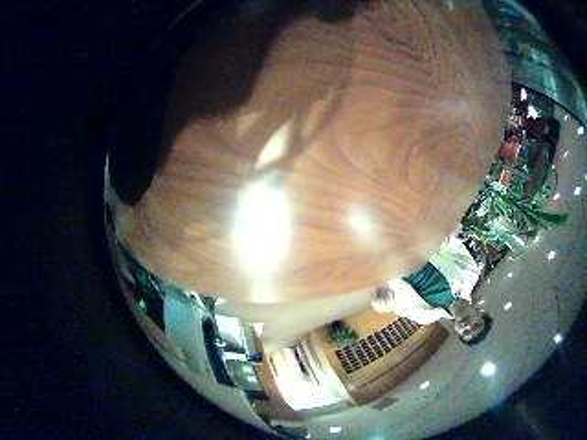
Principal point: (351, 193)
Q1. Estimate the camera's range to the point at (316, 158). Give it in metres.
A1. Around 0.063 m.

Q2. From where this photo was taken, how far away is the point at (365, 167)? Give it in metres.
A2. Somewhere near 0.078 m.

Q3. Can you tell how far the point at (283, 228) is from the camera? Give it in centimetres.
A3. The point at (283, 228) sits about 7.3 cm away.

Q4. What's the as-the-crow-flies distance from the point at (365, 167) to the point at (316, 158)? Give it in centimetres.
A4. Somewhere around 2.9 cm.

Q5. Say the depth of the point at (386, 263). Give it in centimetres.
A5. 16.7 cm, roughly.

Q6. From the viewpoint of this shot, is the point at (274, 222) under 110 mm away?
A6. yes

